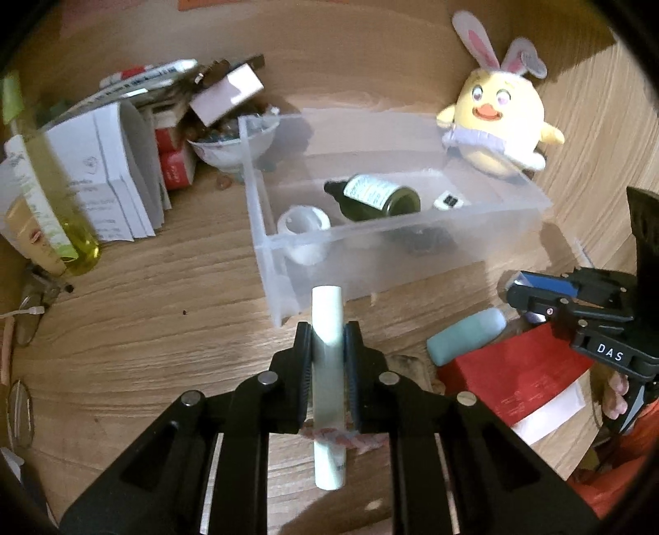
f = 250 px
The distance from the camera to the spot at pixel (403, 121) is 23.6 cm.
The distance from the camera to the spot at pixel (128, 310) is 15.1 cm.
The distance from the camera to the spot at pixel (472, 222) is 14.3 cm.
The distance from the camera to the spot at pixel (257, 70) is 23.9 cm.
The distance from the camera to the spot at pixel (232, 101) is 20.3 cm.
